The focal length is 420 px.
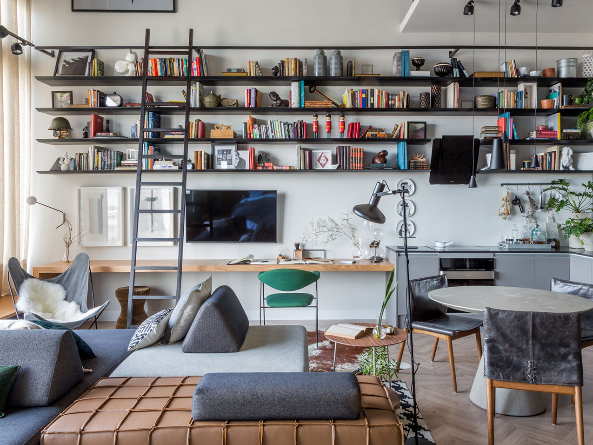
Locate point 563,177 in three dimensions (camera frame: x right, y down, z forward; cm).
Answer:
(319, -54, 488)

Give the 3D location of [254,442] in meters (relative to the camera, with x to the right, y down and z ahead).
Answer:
(-0.15, 0.81, 1.55)

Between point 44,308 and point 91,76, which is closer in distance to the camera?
point 44,308

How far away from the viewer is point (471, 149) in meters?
4.73

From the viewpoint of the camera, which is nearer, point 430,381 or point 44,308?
point 430,381

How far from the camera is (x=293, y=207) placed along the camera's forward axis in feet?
16.6

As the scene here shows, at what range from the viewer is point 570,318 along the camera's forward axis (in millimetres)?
2150

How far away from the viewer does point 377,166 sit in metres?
4.74

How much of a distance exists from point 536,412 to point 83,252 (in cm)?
483

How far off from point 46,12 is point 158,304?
12.0 ft

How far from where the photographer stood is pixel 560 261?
4.35 m

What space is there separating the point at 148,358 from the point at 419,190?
3.63 m

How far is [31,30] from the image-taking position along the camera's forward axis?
508 centimetres

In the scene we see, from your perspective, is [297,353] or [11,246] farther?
[11,246]

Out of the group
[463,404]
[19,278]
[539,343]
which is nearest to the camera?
[539,343]

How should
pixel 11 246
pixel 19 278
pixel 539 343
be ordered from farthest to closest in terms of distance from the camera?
pixel 11 246 > pixel 19 278 > pixel 539 343

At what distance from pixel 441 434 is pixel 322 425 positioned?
1260mm

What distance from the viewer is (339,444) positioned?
1.53 meters

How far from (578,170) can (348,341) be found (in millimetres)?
3766

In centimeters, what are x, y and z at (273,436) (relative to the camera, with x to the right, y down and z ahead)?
(-8, 79, 155)

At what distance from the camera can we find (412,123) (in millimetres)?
4828

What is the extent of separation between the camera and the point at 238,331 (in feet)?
8.97

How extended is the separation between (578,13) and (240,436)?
5.22 m
